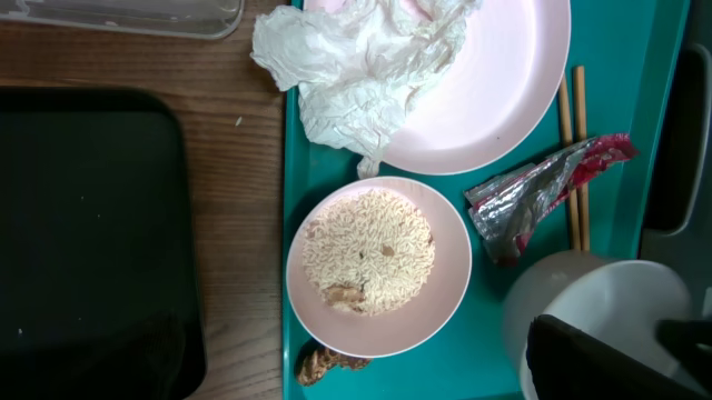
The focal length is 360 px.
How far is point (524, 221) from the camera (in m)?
0.27
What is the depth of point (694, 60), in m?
0.28
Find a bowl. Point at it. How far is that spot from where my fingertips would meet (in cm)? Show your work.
Where the fingertips would meet: pixel (353, 328), depth ≈ 9.5 cm
Bowl: pixel (374, 337), depth ≈ 24.7 cm
Forward = object depth − fingertip depth = 24.7 − 9.5 = 15.2 cm
Right of the fingertips ≈ 1.3 cm
Down from the fingertips ≈ 6.0 cm
Distance = √(forward² + right² + down²) = √(15.2² + 1.3² + 6.0²) = 16.4 cm
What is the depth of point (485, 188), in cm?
27.4
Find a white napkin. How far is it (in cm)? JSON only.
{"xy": [364, 56], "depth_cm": 22.8}
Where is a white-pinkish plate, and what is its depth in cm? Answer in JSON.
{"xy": [473, 118], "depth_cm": 26.4}
